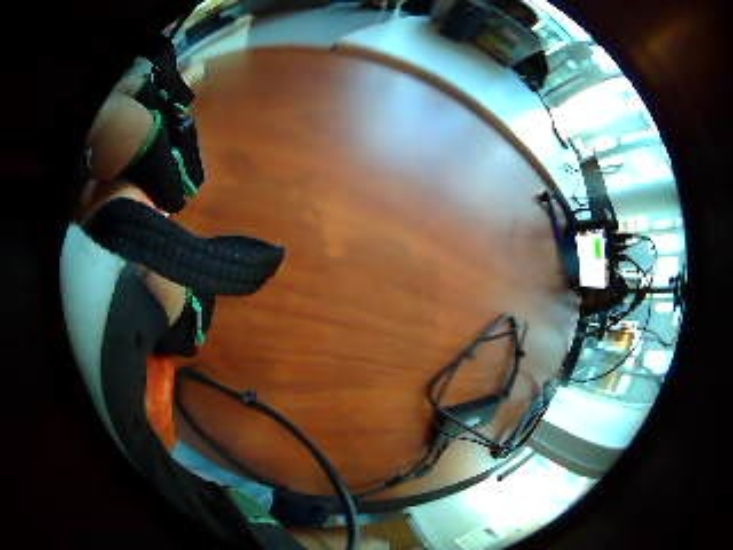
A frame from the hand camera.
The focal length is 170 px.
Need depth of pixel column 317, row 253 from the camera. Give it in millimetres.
Its depth is about 131 millimetres.

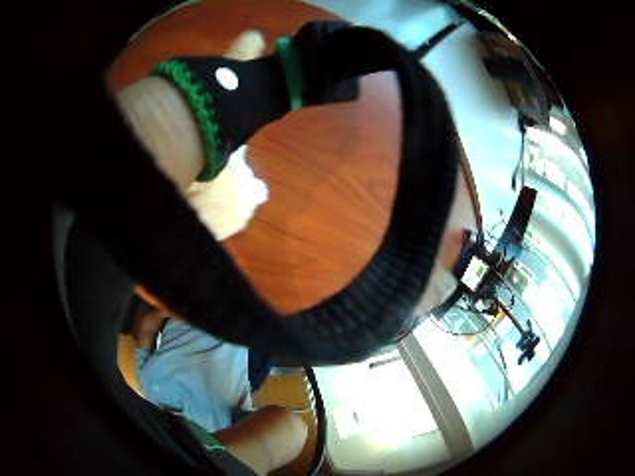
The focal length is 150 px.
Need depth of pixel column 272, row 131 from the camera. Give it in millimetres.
Its depth is about 127 millimetres.

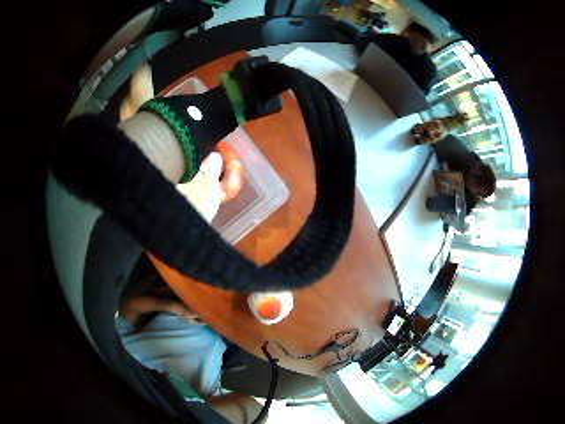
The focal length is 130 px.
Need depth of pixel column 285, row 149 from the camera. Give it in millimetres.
Its depth is about 293 millimetres.

